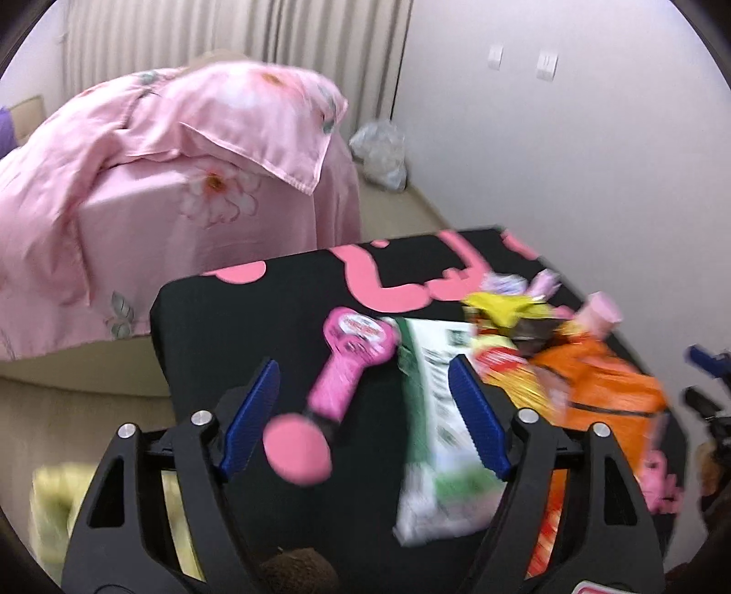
### Estimate how far from the lens pixel (x=209, y=421) is. Answer in centimeters. No need to be exact.
approx. 7 centimeters

### Depth estimate for pixel (x=279, y=439), please. Answer in centimeters. No need to be exact.
approx. 15 centimeters

### For this image, determine the depth of pixel (x=175, y=207). Answer in centimeters. No need to be exact.
approx. 27 centimeters

### i need the depth for pixel (x=519, y=411)
Answer in centimeters. No need to be exact.
approx. 7 centimeters

### Judging by depth only, is pixel (x=250, y=338) nearer to the viewer than pixel (x=197, y=145)? (Y/N)
Y

